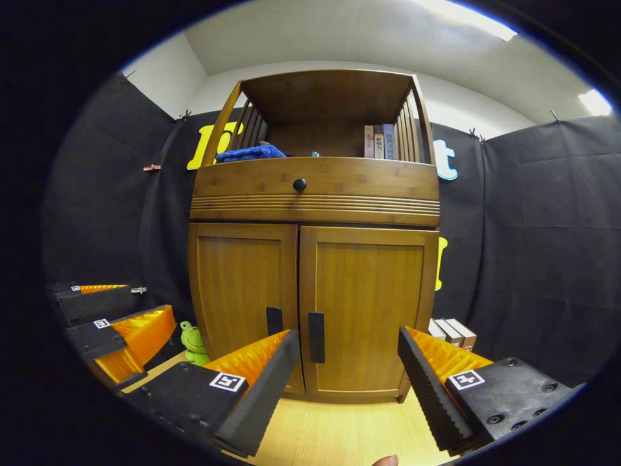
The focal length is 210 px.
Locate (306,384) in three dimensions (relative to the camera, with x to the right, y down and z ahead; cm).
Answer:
(-3.1, 43.1, 39.4)

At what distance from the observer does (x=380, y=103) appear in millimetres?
614

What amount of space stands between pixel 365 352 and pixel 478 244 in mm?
993

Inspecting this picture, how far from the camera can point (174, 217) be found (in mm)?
877

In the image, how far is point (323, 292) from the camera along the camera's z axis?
0.394 metres

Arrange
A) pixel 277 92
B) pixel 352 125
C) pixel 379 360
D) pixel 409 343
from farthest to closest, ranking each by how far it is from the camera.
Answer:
pixel 352 125 → pixel 277 92 → pixel 379 360 → pixel 409 343

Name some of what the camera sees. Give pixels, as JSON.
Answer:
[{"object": "pale wooden bench", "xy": [345, 433]}]

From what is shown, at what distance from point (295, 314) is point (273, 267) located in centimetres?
11.9

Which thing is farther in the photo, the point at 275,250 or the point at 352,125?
the point at 352,125

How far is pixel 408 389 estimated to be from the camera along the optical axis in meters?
0.353

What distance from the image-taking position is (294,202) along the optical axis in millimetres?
404

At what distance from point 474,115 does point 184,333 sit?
2238 millimetres

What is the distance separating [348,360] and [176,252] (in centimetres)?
89.4

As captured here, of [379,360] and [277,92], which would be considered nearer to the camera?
[379,360]

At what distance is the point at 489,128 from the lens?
950 millimetres

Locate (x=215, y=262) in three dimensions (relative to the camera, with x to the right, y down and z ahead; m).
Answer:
(-0.217, 0.072, 0.432)

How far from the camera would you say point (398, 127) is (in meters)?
0.657

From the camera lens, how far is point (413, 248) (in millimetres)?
365
